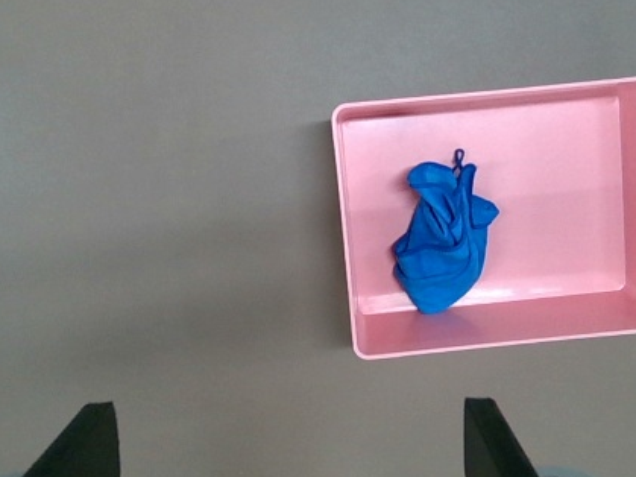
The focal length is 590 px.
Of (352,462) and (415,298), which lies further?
(352,462)

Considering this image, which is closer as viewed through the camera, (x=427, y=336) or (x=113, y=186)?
(x=427, y=336)

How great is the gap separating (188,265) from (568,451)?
48.7 centimetres

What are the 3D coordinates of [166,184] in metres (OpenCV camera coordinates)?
(-0.164, -0.059, 0.638)

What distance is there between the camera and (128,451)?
2.296 ft

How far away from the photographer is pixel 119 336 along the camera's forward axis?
673 mm

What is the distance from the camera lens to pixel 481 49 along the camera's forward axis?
0.60 meters

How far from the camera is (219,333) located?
2.198 feet

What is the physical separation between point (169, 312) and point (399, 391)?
275 mm

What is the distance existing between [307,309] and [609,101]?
15.63 inches

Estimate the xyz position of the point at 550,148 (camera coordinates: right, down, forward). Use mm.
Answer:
(251, -97, 622)

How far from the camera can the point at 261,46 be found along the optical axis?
60.7 centimetres

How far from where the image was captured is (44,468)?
122mm

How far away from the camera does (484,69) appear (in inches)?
23.93

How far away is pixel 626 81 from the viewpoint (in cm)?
52.9

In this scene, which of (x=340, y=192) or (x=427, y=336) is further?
(x=427, y=336)

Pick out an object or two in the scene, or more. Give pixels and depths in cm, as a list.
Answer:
- bin [571,180]: 62.8 cm

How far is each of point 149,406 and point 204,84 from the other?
1.211 ft
